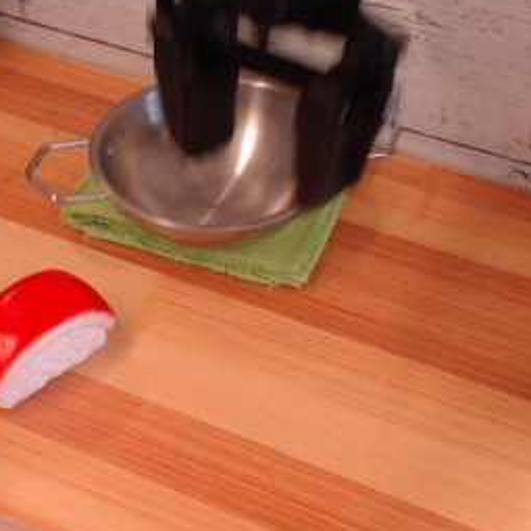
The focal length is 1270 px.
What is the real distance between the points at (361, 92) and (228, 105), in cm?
7.6
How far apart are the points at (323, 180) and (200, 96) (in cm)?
6.1
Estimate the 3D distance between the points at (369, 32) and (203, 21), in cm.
7.0
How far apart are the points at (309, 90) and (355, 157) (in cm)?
4.1
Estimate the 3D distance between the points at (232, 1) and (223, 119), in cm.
6.5
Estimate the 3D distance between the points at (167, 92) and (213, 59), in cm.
2.0
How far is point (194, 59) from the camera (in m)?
0.430
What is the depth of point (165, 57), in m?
0.431
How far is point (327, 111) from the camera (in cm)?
39.1
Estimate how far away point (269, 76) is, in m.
0.414
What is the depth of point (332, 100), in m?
0.387
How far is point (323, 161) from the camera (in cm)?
40.3
